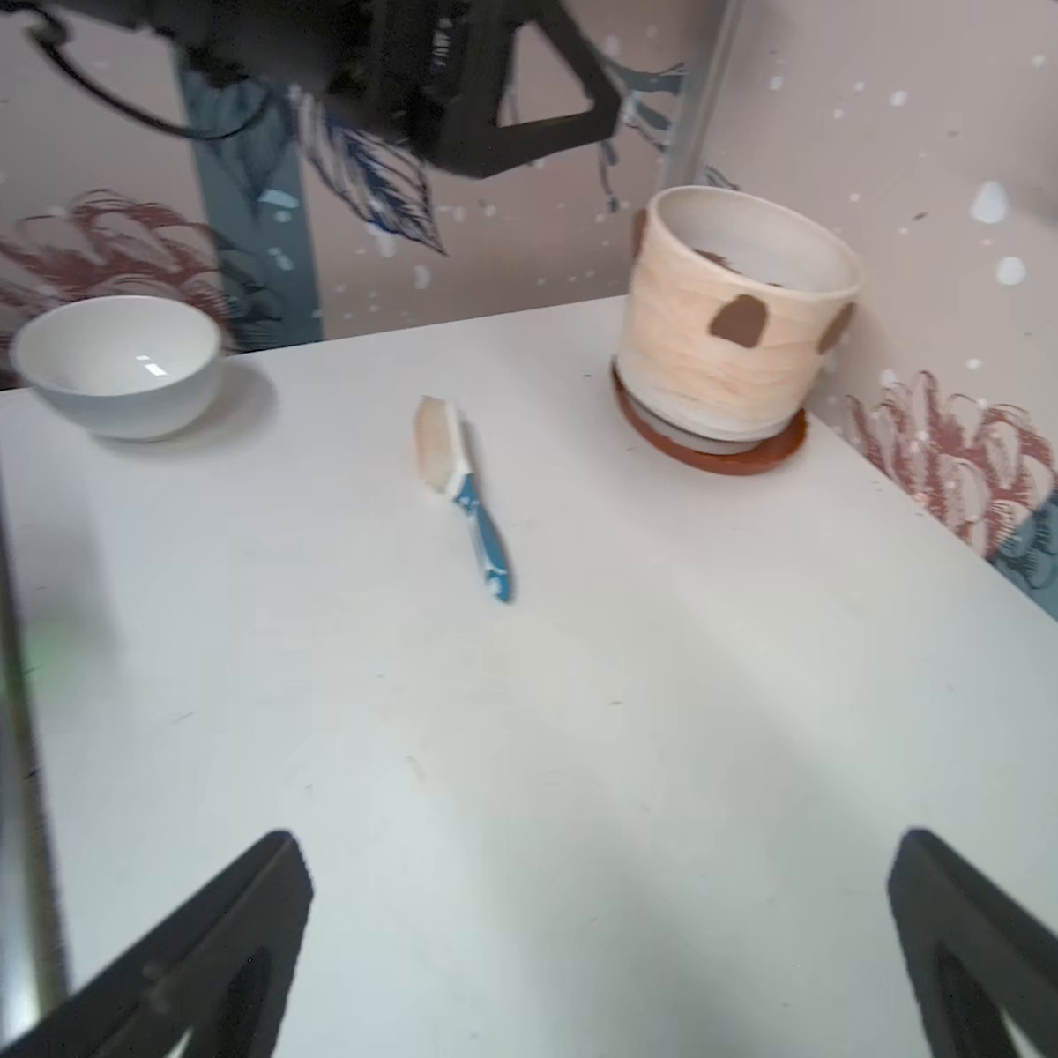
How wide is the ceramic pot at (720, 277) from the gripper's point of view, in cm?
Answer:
18.1 cm
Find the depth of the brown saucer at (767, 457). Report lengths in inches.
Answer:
23.2 in
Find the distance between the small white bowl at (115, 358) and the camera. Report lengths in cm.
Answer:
44.9 cm
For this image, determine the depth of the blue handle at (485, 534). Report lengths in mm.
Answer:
444 mm
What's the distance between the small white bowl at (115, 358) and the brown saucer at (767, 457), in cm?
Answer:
55.5 cm
